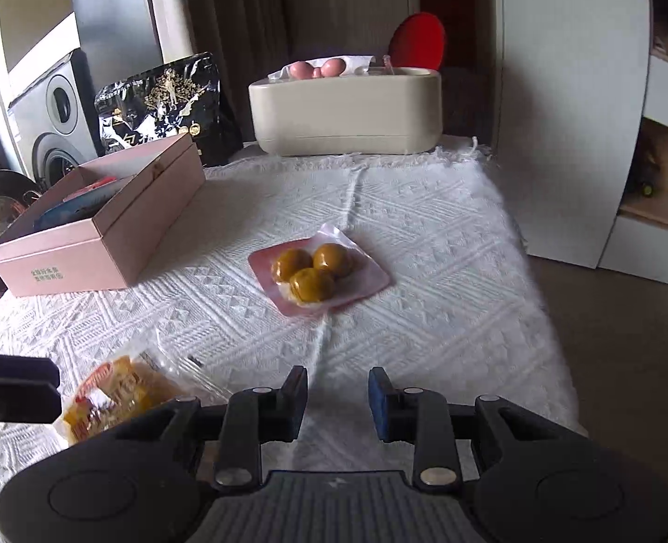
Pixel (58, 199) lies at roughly 34 cm from the camera.
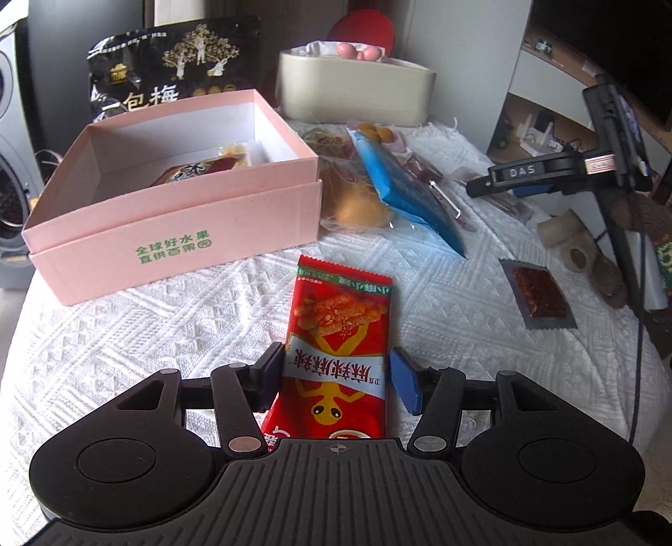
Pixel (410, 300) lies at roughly 20 cm from the camera.
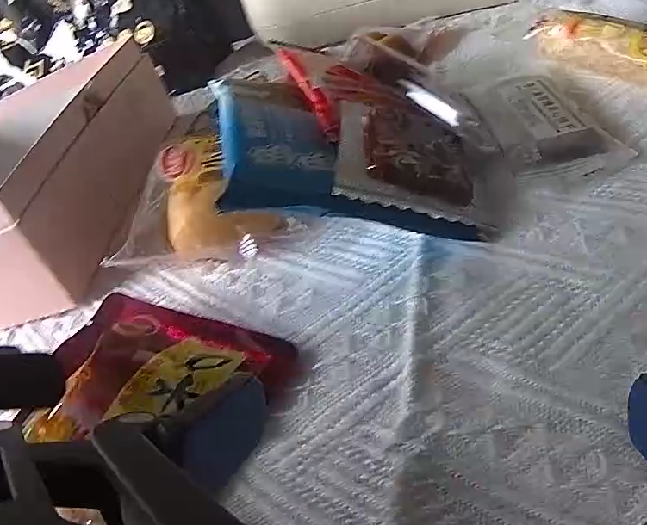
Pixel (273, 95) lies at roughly 28 cm from the camera.
